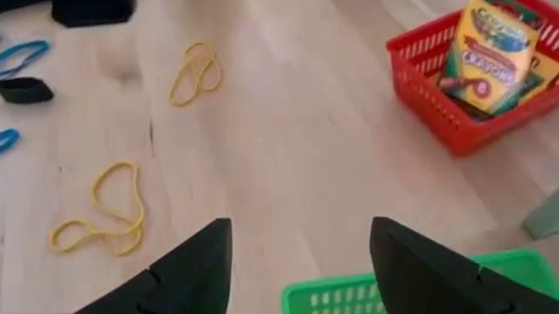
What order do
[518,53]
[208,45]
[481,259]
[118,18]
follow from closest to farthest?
[118,18] → [481,259] → [518,53] → [208,45]

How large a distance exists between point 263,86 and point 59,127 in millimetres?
211

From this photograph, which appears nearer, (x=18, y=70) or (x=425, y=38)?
(x=425, y=38)

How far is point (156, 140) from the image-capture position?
1.218 ft

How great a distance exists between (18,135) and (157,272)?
39.8 cm

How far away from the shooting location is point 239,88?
0.403m

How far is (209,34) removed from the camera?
1.503 ft

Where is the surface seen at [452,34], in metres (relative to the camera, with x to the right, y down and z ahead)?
(0.160, -0.114, 0.370)

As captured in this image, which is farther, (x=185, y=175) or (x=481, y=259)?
(x=185, y=175)

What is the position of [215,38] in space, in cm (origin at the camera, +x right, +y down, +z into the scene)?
(-7.4, -13.7, 45.4)

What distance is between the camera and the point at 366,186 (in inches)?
12.90

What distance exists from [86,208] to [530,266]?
331 mm

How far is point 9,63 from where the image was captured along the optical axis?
1.496ft

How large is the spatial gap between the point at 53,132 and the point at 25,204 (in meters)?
0.082

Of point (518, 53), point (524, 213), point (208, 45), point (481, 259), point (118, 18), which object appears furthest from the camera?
point (208, 45)

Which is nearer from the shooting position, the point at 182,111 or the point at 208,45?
the point at 182,111

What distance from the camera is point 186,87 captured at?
41.0cm

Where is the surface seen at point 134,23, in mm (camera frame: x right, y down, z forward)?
(-178, -164, 482)

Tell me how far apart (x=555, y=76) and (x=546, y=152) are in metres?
0.076

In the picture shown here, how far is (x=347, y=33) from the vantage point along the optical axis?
44.2cm

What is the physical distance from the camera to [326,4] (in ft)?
1.559

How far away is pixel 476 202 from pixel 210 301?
289 mm

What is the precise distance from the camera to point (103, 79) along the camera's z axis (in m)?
0.427
